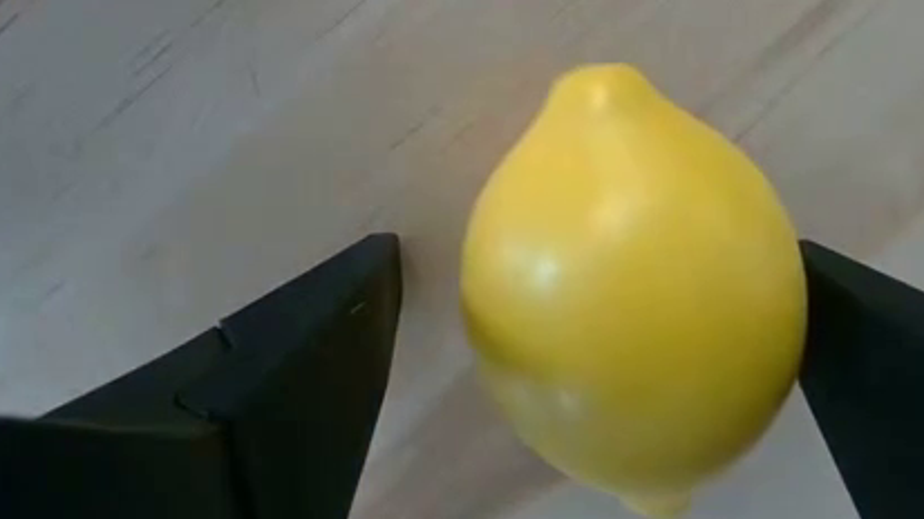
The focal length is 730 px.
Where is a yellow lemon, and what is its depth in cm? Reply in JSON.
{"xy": [636, 285], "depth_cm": 7.6}
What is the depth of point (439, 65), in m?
0.10
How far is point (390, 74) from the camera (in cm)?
10.3
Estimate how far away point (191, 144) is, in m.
0.10
